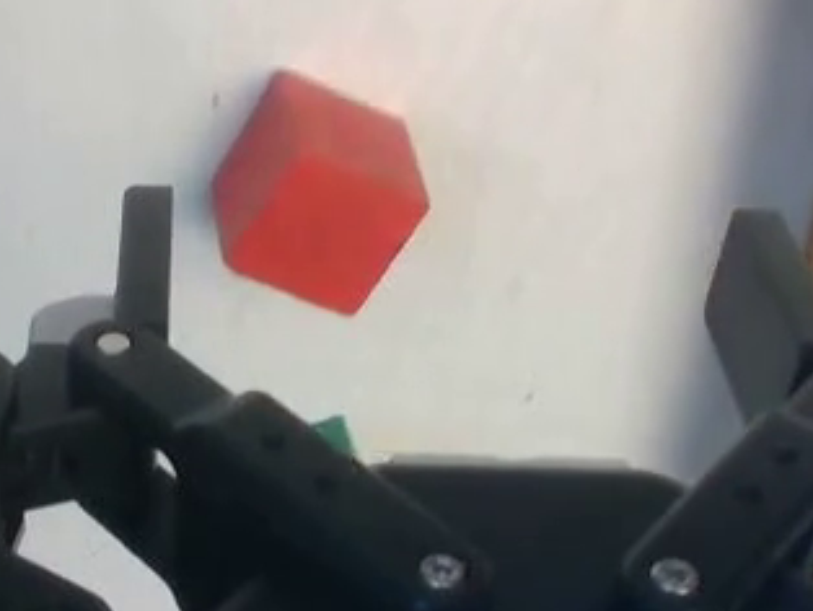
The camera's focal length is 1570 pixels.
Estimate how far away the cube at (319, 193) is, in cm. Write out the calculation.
True size ~ 6.5 cm
Edges: (279, 287), (359, 104)
Apparent size = sqrt((359 - 279)**2 + (287 - 104)**2) = 200 px
Distance = focal length * true size / apparent size = 1570 * 6.5 / 200 = 51.0 cm
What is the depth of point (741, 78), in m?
0.522
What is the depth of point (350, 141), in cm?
49.0
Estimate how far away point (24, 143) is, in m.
0.514
